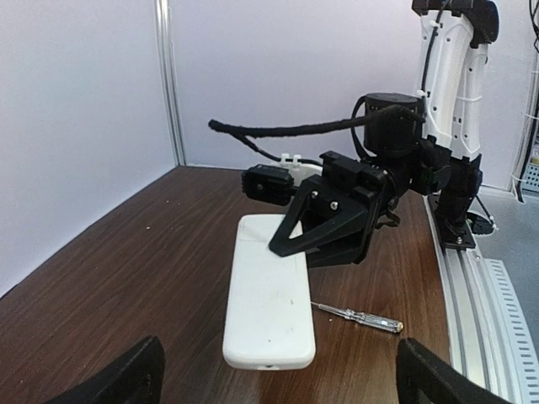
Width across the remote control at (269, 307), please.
Around 2.1 in across.

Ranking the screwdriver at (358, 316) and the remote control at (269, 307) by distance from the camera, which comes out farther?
The screwdriver.

